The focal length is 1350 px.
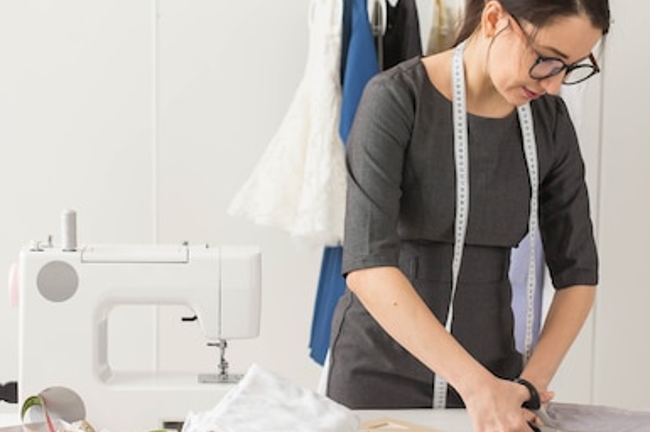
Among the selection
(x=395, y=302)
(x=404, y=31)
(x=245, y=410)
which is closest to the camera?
(x=245, y=410)

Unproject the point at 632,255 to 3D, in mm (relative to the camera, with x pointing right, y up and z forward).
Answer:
(932, -120, 4088)

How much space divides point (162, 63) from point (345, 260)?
5.59 feet

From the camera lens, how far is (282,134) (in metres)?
3.48

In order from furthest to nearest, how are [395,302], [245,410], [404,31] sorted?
[404,31] > [395,302] > [245,410]

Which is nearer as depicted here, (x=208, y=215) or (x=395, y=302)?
(x=395, y=302)

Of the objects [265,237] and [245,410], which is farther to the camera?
[265,237]

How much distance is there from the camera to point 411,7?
11.4 ft

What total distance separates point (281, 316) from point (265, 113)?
1.95ft

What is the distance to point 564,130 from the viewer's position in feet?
8.24

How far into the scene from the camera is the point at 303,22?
388 cm

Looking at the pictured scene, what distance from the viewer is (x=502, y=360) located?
8.25ft

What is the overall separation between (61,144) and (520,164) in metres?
1.80

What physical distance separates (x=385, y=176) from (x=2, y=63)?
186cm

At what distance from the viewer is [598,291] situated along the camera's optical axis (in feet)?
13.4

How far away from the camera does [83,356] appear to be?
2278 mm

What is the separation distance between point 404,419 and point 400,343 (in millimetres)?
128

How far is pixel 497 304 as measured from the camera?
2.49m

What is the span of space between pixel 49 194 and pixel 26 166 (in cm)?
11

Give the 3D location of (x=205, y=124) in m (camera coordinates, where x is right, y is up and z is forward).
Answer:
(-0.34, 0.26, 3.88)

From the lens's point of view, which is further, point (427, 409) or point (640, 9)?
point (640, 9)

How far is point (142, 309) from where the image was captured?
3.98m

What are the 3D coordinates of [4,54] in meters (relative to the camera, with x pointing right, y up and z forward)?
(-0.91, 0.46, 3.83)
